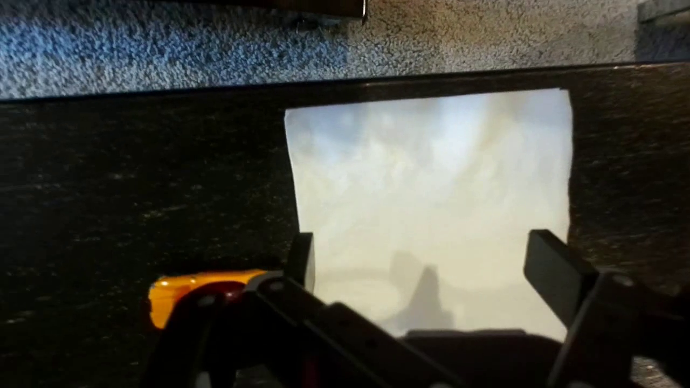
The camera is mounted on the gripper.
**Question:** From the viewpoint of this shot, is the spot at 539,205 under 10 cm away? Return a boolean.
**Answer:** False

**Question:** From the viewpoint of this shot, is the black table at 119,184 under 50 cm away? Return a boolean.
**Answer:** True

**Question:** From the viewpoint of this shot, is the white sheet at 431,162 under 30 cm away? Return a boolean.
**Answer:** True

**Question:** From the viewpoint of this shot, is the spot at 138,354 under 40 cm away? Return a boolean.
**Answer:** True

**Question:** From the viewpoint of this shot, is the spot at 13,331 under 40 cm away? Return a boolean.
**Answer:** True

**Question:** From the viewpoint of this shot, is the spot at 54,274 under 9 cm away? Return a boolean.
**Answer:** False

